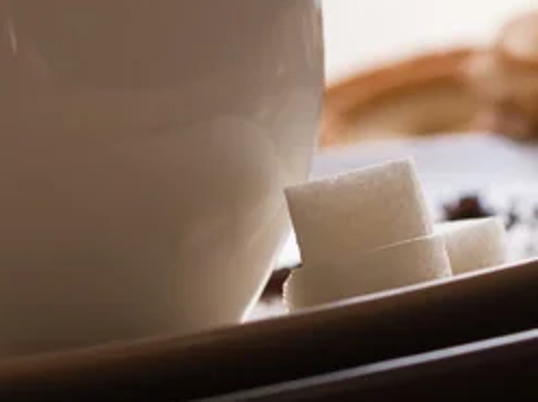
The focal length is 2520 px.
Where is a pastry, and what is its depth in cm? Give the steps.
Location: (405, 100)
Edge pixels: (323, 119), (472, 83)
Size in the image = sqrt((472 - 323)^2 + (119 - 83)^2) = 153 px
Real size: about 3.3 cm
Distance from the camera = focal length * real size / size in the image = 2520 * 3.3 / 153 = 54.4 cm
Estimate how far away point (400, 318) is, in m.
0.271
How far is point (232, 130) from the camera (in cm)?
30.6
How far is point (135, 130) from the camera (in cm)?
29.8
